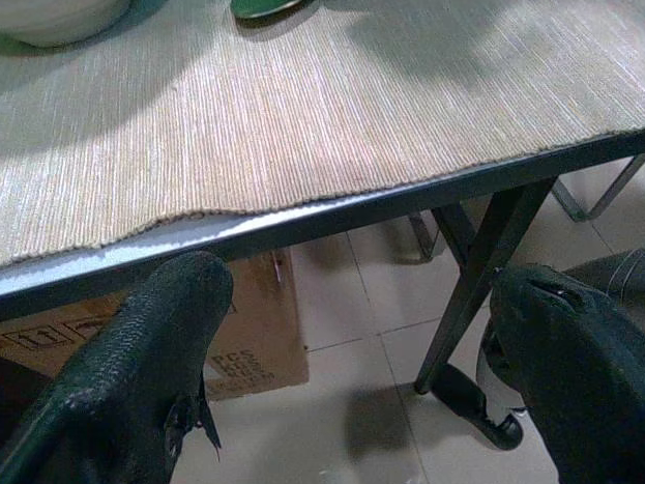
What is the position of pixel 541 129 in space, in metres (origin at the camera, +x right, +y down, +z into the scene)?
(0.082, -0.042, 0.156)

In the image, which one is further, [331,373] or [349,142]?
[331,373]

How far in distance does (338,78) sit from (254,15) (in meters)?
0.059

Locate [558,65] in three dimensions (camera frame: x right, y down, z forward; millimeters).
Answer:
(96, -72, 171)

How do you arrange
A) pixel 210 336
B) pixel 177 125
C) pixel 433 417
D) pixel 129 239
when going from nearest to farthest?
pixel 210 336 < pixel 129 239 < pixel 177 125 < pixel 433 417

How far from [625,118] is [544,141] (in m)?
0.032

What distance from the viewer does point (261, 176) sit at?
15.7 centimetres

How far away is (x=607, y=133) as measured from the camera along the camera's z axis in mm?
153

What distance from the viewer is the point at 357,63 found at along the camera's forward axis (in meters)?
0.181

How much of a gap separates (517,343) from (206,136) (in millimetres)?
134

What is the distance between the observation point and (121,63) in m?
0.195

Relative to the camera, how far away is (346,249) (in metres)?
0.907

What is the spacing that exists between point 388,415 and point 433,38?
2.284 ft

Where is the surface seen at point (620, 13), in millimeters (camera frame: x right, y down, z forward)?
(129, -99, 181)

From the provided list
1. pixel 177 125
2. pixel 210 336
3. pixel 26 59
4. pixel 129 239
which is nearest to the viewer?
pixel 210 336

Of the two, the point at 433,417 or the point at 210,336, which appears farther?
the point at 433,417

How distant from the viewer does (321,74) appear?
180mm

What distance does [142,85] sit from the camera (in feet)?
0.610

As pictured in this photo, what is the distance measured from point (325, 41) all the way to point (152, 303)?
0.522 feet

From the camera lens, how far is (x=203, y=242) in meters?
0.147

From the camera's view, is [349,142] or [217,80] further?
[217,80]

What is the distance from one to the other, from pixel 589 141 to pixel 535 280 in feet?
0.317

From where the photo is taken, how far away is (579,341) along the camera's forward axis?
0.230ft
